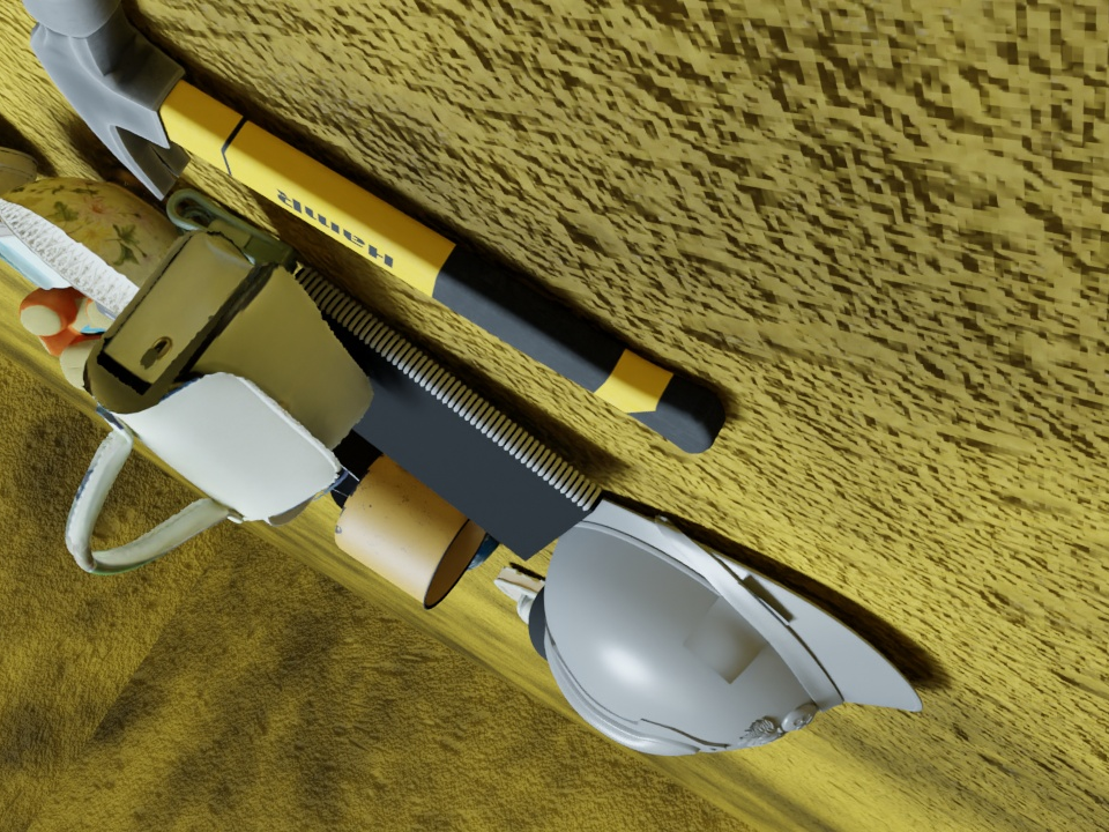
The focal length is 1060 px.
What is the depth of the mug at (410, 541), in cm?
84.7
